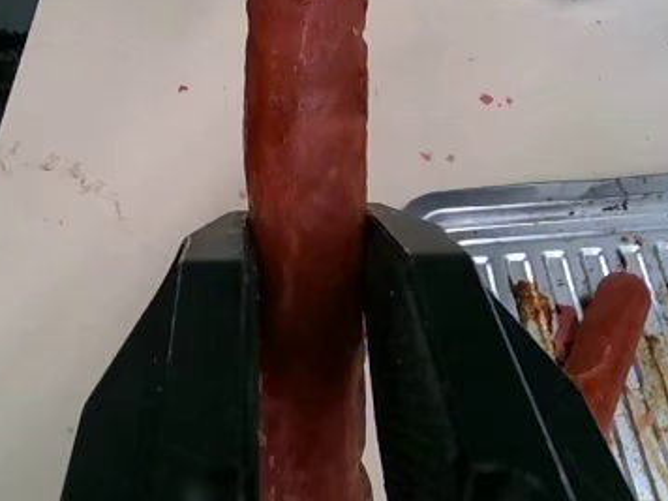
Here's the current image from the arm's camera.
Query: Estimate the extra distance from the camera to point 563,156 compared with point 250,372. In cm, please.
Result: 20.9 centimetres
Query: Estimate the extra distance from the camera to point 145,29 compared with point 72,318. In cm, please.
Result: 5.8 centimetres
Query: Estimate the extra distance from the camera to point 545,53 compared with point 488,239. In cm, please.
Result: 5.1 centimetres
Query: Along the viewing direction, how far away is point 267,361? In cm, please.
Result: 9.1 centimetres
